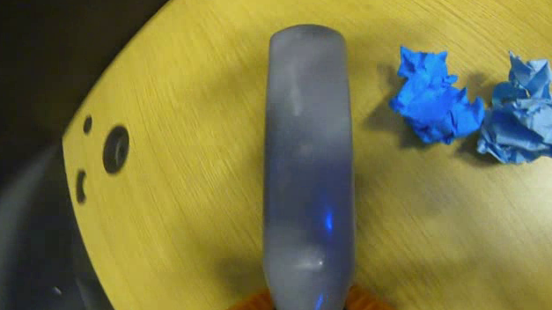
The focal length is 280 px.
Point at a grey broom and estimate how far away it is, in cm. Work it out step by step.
Pixel: (307, 188)
Edge pixels: (263, 247), (354, 247)
Size in pixels = 354 - 263 = 91 px
True size: about 3.3 cm
Depth = focal length * true size / size in pixels = 280 * 3.3 / 91 = 10.2 cm
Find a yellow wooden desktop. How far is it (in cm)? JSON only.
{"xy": [207, 99], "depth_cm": 19.1}
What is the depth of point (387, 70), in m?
0.146
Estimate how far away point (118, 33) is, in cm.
23.8
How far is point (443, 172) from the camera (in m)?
0.127
